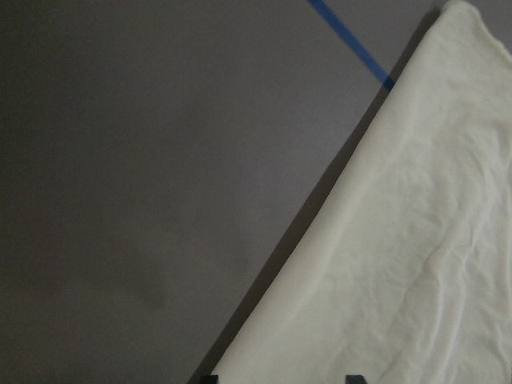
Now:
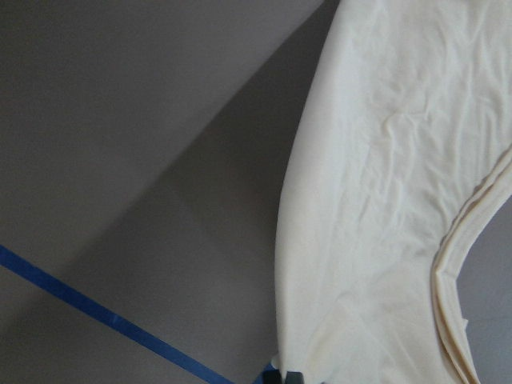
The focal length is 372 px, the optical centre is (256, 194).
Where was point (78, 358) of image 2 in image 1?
out of view
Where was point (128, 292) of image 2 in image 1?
out of view
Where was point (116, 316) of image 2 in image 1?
out of view
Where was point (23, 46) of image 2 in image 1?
out of view
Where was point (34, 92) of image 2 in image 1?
out of view
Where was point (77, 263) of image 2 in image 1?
out of view
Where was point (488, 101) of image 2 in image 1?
out of view
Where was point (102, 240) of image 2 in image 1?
out of view
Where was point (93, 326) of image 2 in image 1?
out of view
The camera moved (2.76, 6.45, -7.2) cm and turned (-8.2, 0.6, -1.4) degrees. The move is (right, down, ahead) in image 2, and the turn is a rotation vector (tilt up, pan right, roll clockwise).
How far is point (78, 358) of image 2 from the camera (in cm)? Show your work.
In image 1: out of view, so can't triangulate
Estimated depth ≈ 25.4 cm
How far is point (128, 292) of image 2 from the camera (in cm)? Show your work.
In image 1: out of view, so can't triangulate
Estimated depth ≈ 26.2 cm
